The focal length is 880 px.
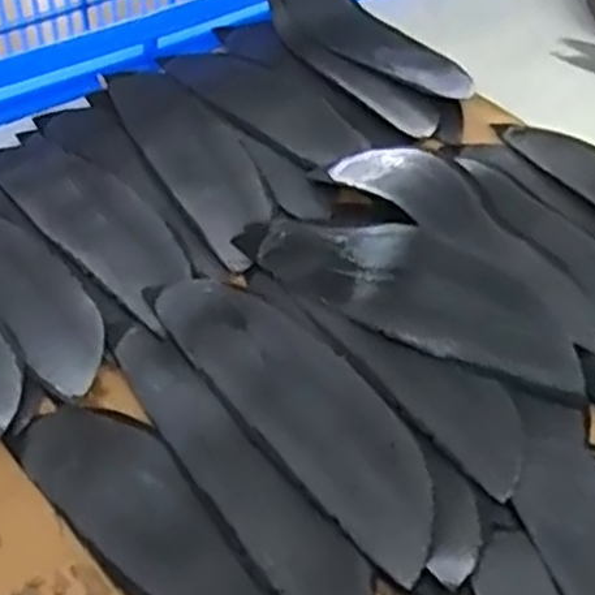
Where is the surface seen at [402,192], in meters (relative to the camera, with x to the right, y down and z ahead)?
(0.046, -0.047, 0.397)

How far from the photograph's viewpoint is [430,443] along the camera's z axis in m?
0.34

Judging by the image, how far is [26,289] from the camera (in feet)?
1.22

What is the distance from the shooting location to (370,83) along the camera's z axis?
47.4 cm

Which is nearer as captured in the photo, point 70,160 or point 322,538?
point 322,538

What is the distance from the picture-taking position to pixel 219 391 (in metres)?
0.35

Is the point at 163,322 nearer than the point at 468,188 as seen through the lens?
Yes

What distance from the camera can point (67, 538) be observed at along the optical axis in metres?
0.32

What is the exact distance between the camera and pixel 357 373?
0.36 metres

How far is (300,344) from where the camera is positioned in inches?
14.41

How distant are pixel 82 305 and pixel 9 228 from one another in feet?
0.20

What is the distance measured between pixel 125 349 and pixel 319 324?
8.0 centimetres

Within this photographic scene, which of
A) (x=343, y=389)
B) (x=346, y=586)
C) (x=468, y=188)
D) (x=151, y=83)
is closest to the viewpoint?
(x=346, y=586)

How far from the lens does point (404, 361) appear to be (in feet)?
1.19

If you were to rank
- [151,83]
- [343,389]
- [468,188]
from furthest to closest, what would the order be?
[151,83]
[468,188]
[343,389]

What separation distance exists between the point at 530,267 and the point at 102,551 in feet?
0.68

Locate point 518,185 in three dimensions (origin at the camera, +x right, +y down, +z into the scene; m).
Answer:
(0.102, -0.053, 0.426)

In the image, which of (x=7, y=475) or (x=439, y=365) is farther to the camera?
(x=439, y=365)

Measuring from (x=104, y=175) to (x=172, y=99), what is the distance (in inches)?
2.46

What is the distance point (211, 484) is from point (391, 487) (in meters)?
0.06

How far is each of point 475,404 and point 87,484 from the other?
147 millimetres

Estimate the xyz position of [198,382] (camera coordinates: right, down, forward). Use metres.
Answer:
(-0.039, 0.032, 0.352)

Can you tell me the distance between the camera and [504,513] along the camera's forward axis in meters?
0.33
